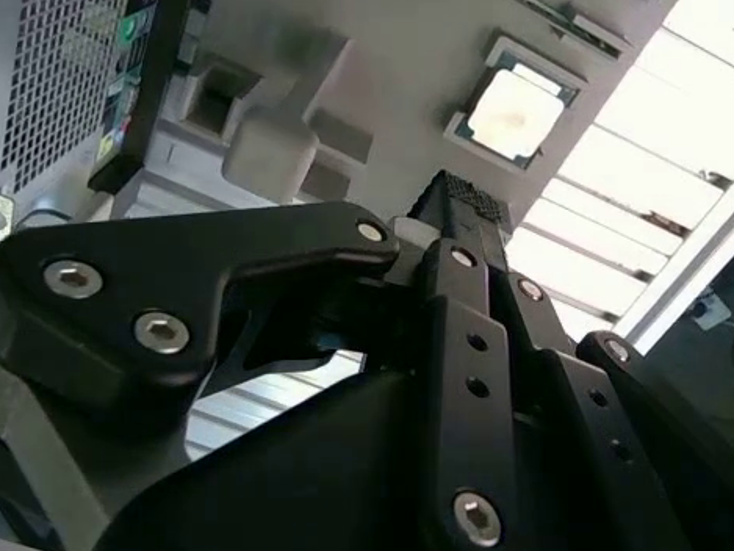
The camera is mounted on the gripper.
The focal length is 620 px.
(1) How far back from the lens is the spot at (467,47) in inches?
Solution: The spot at (467,47) sits about 12.9 inches away.
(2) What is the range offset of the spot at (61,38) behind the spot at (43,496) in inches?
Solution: It's 6.8 inches deeper.
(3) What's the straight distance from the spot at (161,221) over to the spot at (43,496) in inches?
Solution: My estimate is 1.5 inches.
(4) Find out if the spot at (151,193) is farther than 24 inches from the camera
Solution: no
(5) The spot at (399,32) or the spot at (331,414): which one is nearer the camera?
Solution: The spot at (331,414).
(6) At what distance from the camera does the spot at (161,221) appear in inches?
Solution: It's about 3.7 inches away.
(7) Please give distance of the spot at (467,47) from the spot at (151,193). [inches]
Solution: Approximately 8.8 inches.
